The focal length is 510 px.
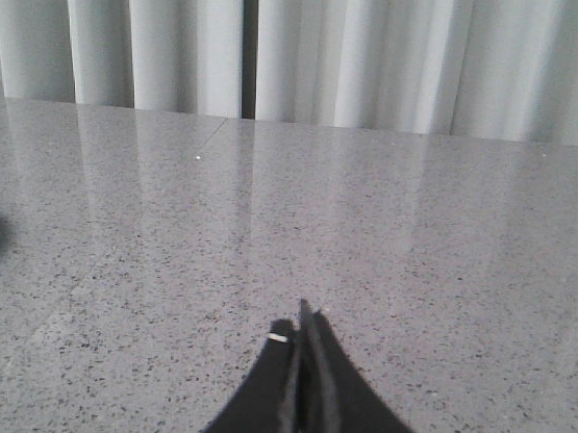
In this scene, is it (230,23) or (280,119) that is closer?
(230,23)

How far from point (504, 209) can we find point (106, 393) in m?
0.377

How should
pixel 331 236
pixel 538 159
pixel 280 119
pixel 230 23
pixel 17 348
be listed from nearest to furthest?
1. pixel 17 348
2. pixel 331 236
3. pixel 538 159
4. pixel 230 23
5. pixel 280 119

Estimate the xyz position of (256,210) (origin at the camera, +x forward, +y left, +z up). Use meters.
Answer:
(0.425, 0.027, 0.005)

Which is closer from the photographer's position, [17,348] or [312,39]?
[17,348]

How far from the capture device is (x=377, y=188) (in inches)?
19.45

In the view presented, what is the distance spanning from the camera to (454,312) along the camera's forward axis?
30.3 centimetres

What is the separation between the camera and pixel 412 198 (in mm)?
477

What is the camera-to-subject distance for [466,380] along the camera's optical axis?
25.0 centimetres

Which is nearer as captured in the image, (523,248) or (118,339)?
(118,339)

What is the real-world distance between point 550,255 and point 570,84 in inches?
16.73

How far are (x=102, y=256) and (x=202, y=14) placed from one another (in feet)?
1.555

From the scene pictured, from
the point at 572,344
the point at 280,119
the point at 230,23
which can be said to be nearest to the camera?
the point at 572,344

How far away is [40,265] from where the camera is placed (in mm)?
322

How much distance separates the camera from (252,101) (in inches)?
29.28

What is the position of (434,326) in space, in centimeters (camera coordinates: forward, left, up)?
(29.0, -8.2, -6.2)

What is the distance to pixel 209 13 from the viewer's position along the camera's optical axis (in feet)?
2.273

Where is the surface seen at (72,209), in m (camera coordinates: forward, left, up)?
(0.403, 0.169, 0.005)

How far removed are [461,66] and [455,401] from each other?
0.569m

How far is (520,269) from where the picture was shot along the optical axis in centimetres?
36.2

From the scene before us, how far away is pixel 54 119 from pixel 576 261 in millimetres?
596

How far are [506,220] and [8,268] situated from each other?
0.383m

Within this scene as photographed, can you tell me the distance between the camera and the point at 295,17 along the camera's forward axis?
2.265 ft
